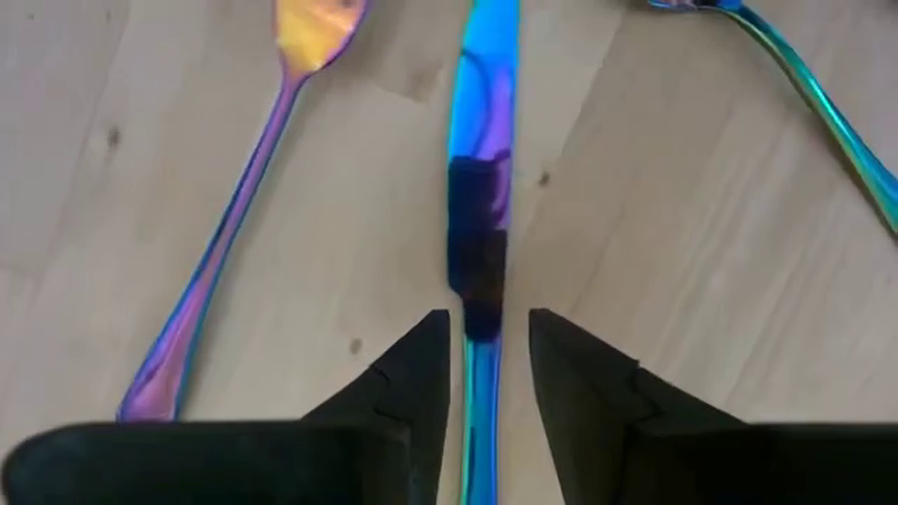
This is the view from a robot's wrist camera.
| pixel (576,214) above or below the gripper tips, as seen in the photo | above |
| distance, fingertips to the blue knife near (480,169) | 7 centimeters |
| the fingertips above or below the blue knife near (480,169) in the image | below |
